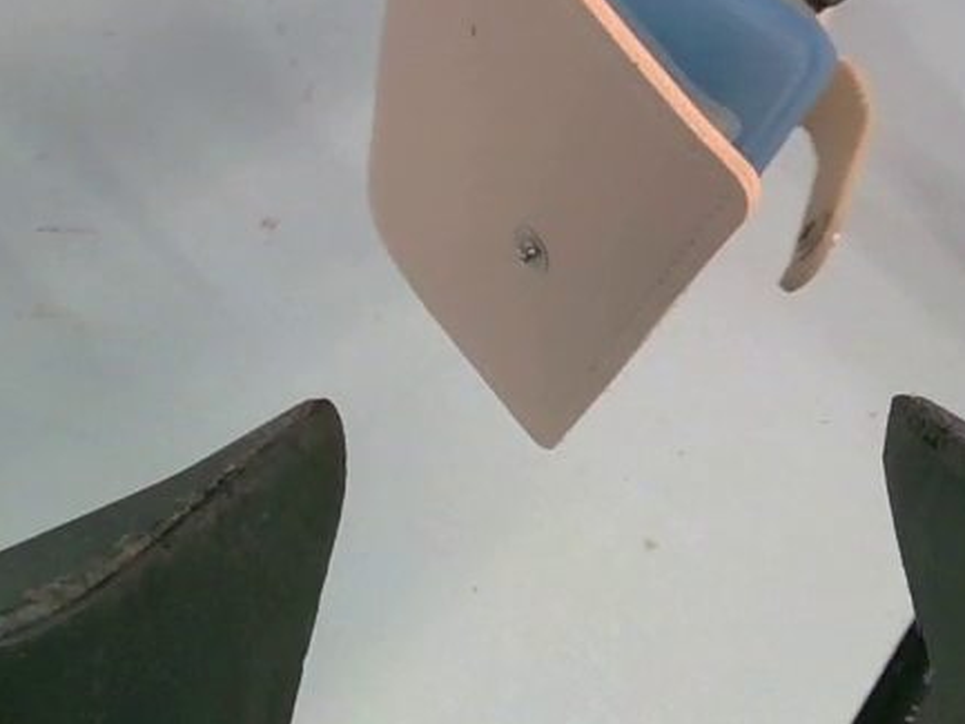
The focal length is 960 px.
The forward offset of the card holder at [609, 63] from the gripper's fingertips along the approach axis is 1 cm.
